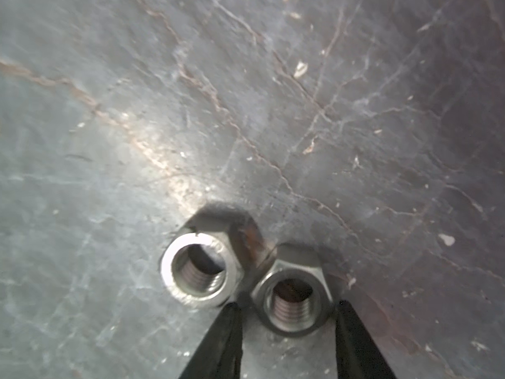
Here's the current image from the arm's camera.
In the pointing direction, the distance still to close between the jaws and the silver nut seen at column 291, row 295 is 6 mm.
